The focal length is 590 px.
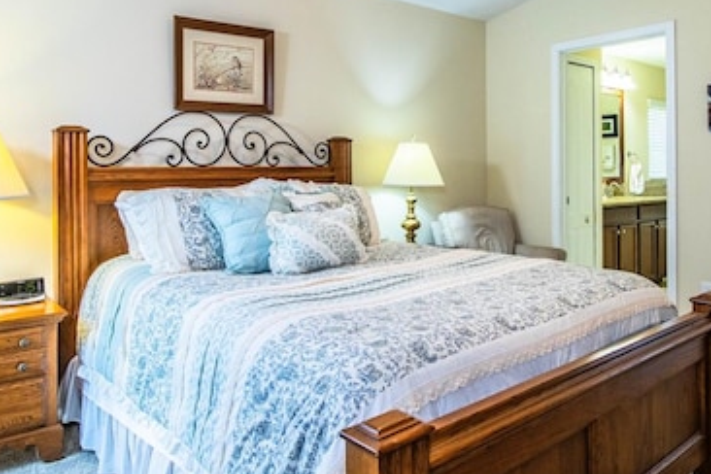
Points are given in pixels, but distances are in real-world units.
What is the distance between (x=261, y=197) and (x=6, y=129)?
4.03ft

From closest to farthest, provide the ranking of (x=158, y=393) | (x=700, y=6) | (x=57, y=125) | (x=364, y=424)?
(x=364, y=424) → (x=158, y=393) → (x=57, y=125) → (x=700, y=6)

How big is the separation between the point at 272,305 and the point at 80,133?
158 cm

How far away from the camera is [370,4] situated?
4.02 meters

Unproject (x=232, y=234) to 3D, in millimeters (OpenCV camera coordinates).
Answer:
(-541, -21, 2616)

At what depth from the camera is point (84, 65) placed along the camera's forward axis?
115 inches

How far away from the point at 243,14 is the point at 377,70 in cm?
110

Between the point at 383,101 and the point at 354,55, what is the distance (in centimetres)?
41

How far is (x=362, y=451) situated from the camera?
1.12 m

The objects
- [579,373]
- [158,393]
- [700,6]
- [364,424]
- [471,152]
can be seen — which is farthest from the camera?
[471,152]

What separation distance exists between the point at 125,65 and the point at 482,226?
8.84 ft

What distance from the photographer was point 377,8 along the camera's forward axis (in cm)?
407

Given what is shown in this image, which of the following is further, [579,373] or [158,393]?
[158,393]

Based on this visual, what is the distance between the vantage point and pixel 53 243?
2.93m

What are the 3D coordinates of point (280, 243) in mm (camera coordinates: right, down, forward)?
(-319, 21, 2548)

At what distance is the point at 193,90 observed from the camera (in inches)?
129

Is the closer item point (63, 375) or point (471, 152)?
point (63, 375)

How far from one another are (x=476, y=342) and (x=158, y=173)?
83.3 inches

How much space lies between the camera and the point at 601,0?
4055mm

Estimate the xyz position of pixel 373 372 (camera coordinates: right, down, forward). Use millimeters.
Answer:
(45, 312, 1428)

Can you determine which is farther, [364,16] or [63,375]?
[364,16]

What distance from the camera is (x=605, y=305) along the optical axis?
2.05 meters

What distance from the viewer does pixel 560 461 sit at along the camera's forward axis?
5.31ft
